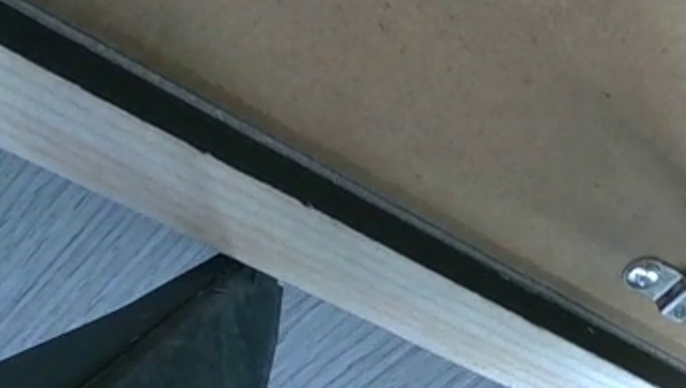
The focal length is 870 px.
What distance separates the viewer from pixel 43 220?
159 millimetres

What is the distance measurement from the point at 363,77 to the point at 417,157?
17mm

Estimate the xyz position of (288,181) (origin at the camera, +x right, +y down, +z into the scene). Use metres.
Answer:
(-0.008, -0.002, 0.140)

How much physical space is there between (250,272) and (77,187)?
0.111 feet

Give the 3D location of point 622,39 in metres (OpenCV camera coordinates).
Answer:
(0.040, -0.022, 0.119)

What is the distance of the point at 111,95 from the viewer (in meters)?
0.132

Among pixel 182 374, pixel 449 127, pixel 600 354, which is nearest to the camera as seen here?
pixel 182 374

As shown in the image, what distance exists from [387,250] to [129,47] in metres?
0.049

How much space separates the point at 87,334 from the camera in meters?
0.112

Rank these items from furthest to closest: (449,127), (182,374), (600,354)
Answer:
1. (600,354)
2. (449,127)
3. (182,374)

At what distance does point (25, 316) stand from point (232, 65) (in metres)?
0.072

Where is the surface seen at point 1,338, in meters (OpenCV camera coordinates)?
(-0.061, 0.027, 0.179)

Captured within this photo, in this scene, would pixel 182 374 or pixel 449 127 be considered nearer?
pixel 182 374

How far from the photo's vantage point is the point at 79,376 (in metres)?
0.098

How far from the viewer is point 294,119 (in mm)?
136

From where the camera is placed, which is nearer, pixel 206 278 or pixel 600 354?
pixel 206 278

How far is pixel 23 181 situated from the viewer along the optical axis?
0.505 ft

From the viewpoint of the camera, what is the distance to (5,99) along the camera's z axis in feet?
0.437

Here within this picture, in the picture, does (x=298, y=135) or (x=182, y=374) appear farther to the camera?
(x=298, y=135)

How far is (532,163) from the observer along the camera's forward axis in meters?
0.137

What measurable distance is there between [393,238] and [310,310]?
3.1cm

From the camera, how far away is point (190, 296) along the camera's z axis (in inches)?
5.00

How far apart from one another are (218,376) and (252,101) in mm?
40
